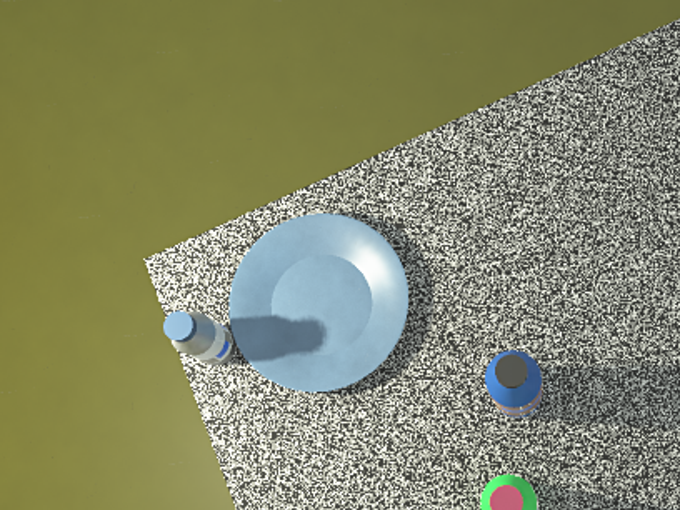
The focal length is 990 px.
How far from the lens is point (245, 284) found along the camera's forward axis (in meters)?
1.126

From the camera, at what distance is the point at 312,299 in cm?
111.9

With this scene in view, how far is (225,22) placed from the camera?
1.957 metres

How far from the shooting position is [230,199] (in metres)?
1.859

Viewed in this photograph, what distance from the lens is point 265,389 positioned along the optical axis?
43.58 inches

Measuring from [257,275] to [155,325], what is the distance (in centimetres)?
74.1

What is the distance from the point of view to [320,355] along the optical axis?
1.099m

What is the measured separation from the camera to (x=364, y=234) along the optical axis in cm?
111.1

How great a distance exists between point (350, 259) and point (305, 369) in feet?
0.435

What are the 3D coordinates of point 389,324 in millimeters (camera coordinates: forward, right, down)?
(1082, 53, 75)

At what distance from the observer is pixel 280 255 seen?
1.133m

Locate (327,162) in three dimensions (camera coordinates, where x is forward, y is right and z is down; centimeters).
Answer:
(183.9, -2.2, -16.9)

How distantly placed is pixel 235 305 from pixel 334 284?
11.1 centimetres

